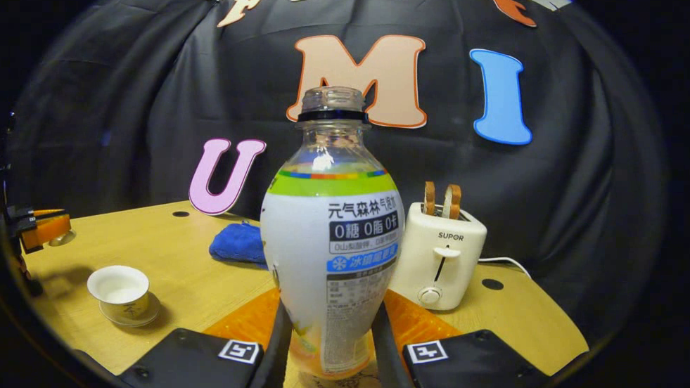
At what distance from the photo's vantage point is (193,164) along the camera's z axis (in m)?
0.815

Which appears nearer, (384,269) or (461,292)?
(384,269)

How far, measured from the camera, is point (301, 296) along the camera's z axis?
85 mm

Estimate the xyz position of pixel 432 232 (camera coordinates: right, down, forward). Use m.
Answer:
(0.123, 0.060, 0.293)

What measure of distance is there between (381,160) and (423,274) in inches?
16.40

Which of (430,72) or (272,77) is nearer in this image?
(430,72)

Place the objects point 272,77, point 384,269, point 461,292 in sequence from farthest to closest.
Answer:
point 272,77 > point 461,292 > point 384,269

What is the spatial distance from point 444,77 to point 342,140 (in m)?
0.656

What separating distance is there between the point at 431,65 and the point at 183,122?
103.0 cm

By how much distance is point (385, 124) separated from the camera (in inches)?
24.02

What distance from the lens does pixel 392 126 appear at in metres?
0.607

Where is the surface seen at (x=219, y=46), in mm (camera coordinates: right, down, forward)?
(-595, -812, 736)

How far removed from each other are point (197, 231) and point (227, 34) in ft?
3.425

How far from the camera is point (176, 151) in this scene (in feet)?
2.583

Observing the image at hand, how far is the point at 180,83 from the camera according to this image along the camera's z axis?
0.747 meters

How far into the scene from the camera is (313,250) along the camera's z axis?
0.247 feet

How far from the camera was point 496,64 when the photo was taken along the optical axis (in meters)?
0.478

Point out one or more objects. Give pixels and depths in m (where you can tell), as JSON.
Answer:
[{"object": "teacup", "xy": [120, 292]}, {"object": "blue cloth", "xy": [237, 242], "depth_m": 0.397}, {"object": "coaster", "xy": [338, 386]}, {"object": "cream toaster", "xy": [437, 257], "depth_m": 0.289}, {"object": "water bottle", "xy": [332, 249]}]
